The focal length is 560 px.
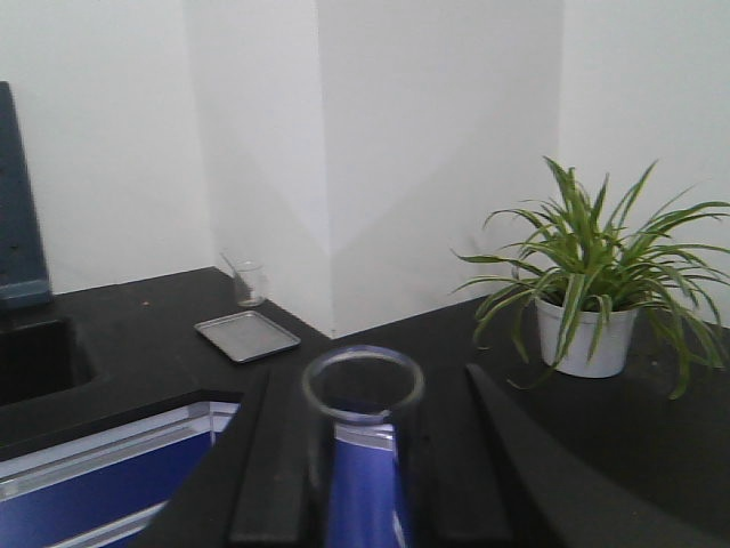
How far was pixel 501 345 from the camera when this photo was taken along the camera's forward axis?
3.635 feet

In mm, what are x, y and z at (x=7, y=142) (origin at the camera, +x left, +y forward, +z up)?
(859, 1359, 277)

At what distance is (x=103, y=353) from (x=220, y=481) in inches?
46.85

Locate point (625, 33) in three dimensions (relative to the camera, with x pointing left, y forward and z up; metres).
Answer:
(-0.556, 1.213, 0.479)

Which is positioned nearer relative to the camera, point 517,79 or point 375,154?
point 375,154

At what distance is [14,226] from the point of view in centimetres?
140.3

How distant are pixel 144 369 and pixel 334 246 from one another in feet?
1.408

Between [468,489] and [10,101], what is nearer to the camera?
[468,489]

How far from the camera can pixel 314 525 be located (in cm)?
8.0

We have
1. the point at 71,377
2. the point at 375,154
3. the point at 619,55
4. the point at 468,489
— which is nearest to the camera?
the point at 468,489

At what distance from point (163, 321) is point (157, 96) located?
0.633m

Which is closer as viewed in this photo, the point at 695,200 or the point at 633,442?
the point at 633,442

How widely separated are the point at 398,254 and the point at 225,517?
3.721ft

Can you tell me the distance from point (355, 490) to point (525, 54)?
1.334 meters

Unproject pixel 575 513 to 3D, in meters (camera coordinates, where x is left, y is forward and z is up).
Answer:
(-0.025, 0.069, -0.031)

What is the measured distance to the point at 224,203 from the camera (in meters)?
1.537

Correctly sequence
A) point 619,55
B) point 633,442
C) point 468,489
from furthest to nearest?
point 619,55 > point 633,442 > point 468,489

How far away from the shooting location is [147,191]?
1.573 m

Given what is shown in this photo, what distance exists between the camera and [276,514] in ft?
0.246

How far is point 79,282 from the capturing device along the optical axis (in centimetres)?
153.0

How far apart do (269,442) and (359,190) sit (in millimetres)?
1036

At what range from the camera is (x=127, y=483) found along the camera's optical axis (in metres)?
0.970

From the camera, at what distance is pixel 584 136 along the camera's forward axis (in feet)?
4.391
